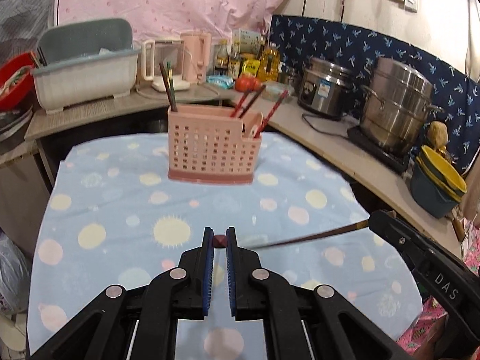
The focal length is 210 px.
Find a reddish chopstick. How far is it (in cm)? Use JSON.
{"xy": [263, 125], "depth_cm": 42.3}
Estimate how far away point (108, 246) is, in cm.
28.6
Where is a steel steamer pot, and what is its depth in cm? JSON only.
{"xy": [386, 101], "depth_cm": 51.1}
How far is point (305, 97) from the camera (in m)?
0.865
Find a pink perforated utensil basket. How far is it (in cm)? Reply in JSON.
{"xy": [208, 148], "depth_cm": 40.1}
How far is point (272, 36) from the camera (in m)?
1.184
